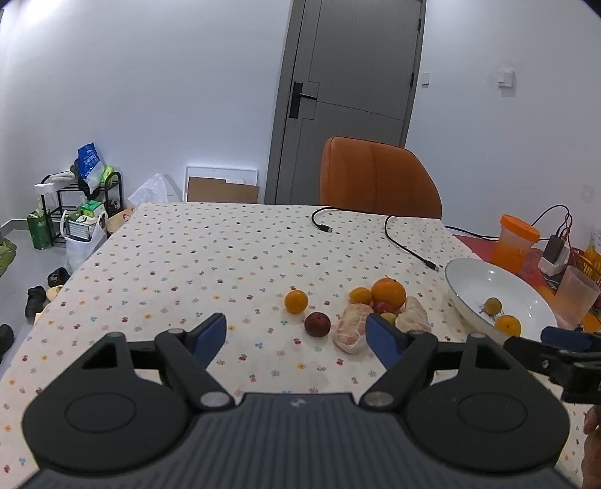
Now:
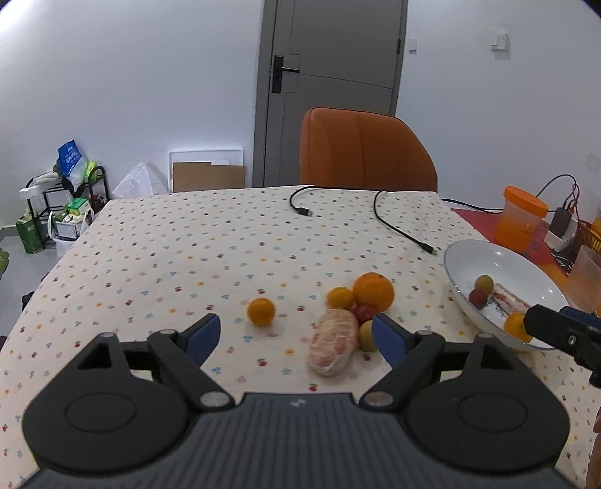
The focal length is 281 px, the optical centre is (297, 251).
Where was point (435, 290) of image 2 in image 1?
[437, 297]
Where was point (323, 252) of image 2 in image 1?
[343, 261]
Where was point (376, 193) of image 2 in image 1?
[386, 217]
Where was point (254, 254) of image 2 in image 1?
[284, 259]
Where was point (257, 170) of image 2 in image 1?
[270, 191]
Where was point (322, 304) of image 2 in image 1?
[345, 301]
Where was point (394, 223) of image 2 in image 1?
[402, 243]
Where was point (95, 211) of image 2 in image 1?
[109, 215]
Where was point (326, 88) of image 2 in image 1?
[341, 117]
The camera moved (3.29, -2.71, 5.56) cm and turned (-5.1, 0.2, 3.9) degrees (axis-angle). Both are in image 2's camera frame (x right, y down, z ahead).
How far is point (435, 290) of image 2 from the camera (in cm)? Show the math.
Same point in image 1: (437, 297)
Lens distortion: too large to triangulate
Estimated depth ≈ 30.6 cm
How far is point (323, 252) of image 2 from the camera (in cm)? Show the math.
Same point in image 1: (343, 261)
Lens distortion: small
Corrected for the turn = (343, 261) rotated by (5.1, -0.2, -3.9) degrees = (342, 233)
Shift in x = 342 − 323 = 19 px
Pixels from centre = 342 − 297 = 45 px
Depth = (focal length × move right − pixels from centre × move ahead) ÷ shift = (281 × 3.29 − 45 × 5.56) ÷ 19 = (924.49 − 250.2) ÷ 19 = 674.29 ÷ 19 = 35.5 cm
